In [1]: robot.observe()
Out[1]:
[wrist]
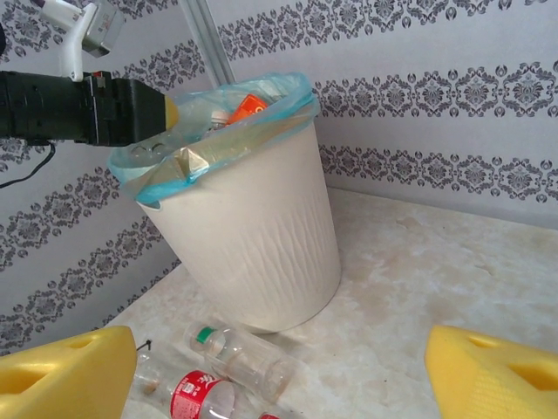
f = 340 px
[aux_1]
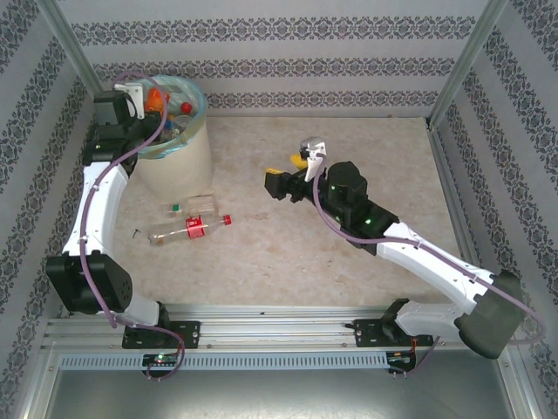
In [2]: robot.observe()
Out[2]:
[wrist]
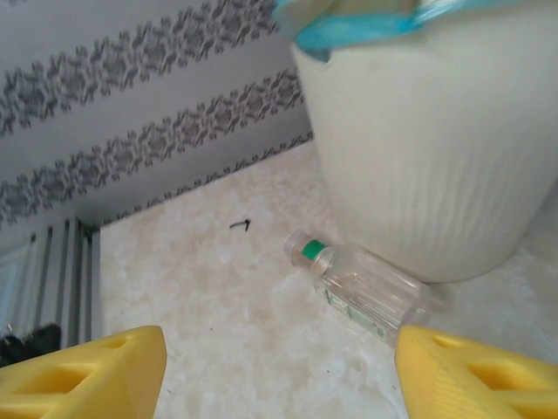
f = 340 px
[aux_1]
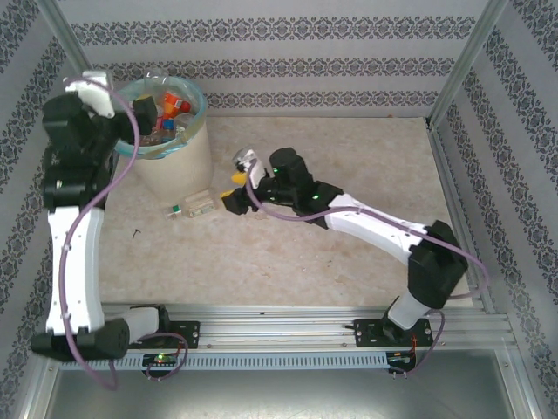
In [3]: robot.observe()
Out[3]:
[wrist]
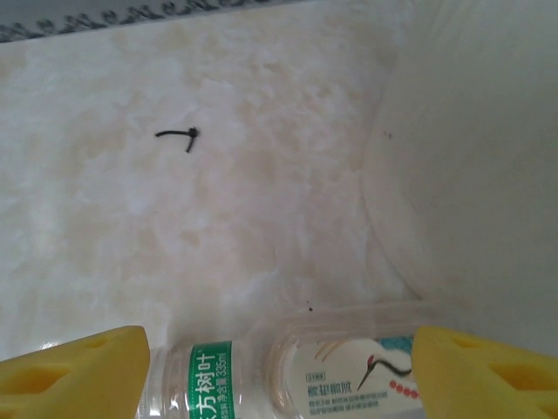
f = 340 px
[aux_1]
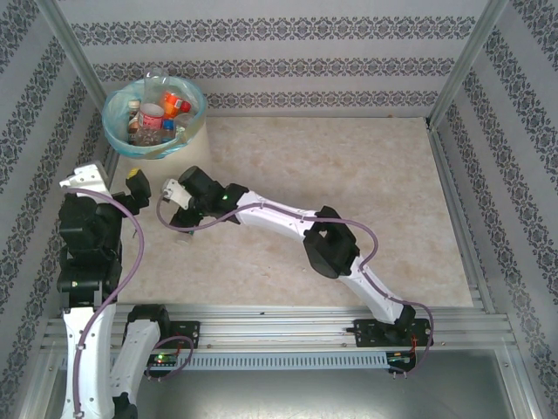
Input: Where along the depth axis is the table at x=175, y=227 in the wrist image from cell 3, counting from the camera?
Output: Around 223 mm.
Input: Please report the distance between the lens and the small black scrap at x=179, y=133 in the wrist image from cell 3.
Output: Around 249 mm.
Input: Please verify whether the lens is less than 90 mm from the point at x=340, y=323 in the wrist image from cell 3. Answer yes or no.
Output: No.
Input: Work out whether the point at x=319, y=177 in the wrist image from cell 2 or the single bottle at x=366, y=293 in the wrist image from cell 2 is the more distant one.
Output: The point at x=319, y=177 in the wrist image from cell 2.
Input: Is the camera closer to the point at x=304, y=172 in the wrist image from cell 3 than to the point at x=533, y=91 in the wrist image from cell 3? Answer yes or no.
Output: No.
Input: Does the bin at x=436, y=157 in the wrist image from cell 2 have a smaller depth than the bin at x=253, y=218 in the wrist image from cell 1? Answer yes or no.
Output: Yes.
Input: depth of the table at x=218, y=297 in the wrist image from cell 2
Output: Around 417 mm.
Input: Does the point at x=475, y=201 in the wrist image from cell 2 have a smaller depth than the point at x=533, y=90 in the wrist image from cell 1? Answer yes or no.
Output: Yes.
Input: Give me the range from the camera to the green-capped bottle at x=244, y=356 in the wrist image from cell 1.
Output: Around 426 mm.
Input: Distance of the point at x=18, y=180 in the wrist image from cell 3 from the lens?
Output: Around 229 mm.
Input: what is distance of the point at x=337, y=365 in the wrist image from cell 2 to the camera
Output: Around 332 mm.
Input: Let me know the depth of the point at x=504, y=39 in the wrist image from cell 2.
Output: Around 170 mm.
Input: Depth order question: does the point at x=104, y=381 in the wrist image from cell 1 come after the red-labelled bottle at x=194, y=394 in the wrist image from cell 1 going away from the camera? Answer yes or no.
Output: No.
